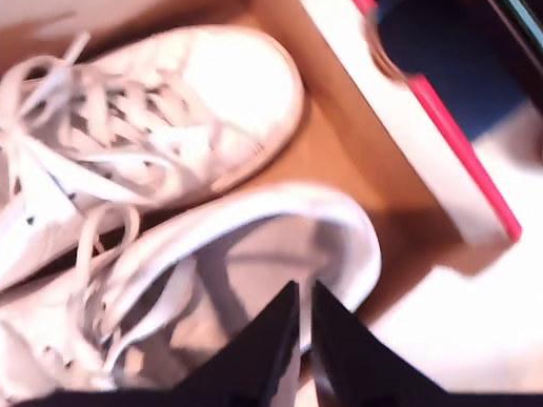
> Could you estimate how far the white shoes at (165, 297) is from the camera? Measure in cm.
21.7
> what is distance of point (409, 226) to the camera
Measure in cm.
28.6
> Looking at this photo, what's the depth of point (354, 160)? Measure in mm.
304
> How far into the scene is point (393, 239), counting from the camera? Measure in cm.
30.3
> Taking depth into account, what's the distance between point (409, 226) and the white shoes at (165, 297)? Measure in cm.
15.0
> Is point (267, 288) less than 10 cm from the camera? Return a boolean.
false
